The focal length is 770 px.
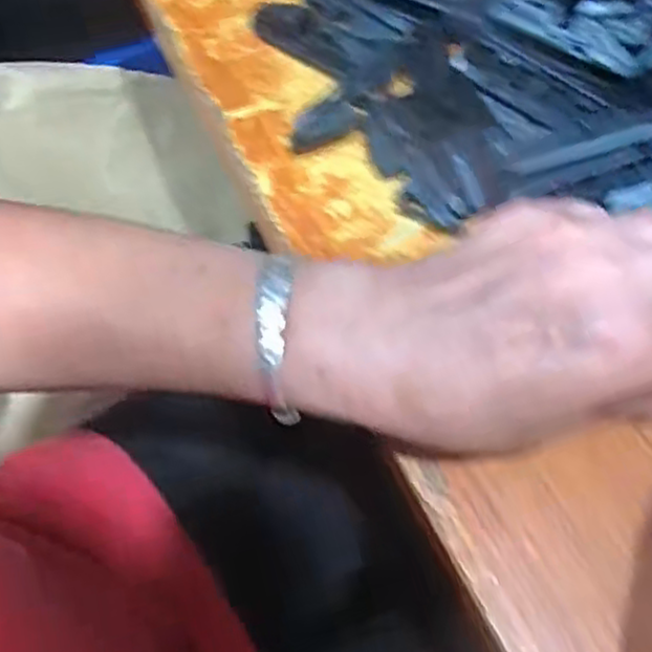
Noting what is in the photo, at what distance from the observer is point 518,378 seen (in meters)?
0.241

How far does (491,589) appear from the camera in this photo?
28.2 cm

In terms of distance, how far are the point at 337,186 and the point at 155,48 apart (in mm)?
489

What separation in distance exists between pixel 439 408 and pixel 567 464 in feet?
0.261

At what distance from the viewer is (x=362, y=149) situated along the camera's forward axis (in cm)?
36.2

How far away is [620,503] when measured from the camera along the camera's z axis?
292mm

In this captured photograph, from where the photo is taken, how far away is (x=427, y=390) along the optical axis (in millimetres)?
247

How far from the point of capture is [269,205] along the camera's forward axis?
1.156ft

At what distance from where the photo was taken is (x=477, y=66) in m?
0.330

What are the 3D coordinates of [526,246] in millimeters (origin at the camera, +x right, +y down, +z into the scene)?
(66, -26, 248)

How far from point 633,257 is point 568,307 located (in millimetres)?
28

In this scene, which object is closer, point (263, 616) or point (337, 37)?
point (337, 37)

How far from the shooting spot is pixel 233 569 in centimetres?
50.8

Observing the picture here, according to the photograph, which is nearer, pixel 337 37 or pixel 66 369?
pixel 66 369

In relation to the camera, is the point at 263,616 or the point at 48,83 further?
the point at 48,83

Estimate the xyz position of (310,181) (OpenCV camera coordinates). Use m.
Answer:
(-0.007, -0.068, 0.356)

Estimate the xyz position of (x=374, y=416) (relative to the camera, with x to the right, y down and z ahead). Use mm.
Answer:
(16, 29, 254)

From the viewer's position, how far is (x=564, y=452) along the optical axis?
299mm

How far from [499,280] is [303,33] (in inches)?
7.95

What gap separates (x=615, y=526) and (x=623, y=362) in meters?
0.086

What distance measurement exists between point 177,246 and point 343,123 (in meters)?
0.120

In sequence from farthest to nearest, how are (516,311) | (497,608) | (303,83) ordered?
(303,83)
(497,608)
(516,311)

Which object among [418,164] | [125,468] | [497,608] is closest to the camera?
[497,608]
